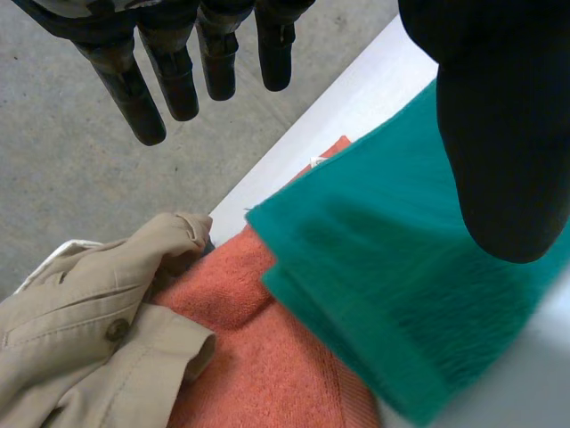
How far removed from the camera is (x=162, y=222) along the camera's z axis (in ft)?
0.987

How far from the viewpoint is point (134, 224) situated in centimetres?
61.9

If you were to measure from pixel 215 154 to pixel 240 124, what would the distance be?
0.073 metres

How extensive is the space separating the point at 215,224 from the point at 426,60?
14.87 inches

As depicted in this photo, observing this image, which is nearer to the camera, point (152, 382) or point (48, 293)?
point (152, 382)

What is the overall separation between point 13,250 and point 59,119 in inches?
8.89

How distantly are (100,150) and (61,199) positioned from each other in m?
0.103

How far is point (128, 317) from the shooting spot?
0.777 feet

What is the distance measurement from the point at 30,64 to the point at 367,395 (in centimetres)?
63.6

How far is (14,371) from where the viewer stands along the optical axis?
18.7 centimetres

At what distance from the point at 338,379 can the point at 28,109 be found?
0.603 m

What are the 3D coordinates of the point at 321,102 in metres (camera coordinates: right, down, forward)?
(0.064, -0.207, 0.635)

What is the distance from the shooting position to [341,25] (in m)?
0.674

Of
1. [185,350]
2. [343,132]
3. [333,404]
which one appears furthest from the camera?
[343,132]

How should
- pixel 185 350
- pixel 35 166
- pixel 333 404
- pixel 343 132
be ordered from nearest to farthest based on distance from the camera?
pixel 333 404
pixel 185 350
pixel 343 132
pixel 35 166

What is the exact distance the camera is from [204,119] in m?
0.623

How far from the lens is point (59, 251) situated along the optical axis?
306mm

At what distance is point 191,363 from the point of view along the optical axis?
0.229 metres

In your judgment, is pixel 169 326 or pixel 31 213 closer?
pixel 169 326

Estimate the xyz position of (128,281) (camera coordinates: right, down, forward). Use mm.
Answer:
(-106, 44, 235)

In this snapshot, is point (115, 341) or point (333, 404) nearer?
point (333, 404)

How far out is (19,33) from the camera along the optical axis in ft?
1.674

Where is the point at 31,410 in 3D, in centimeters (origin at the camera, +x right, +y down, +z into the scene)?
(-13.4, 10.2, 18.3)
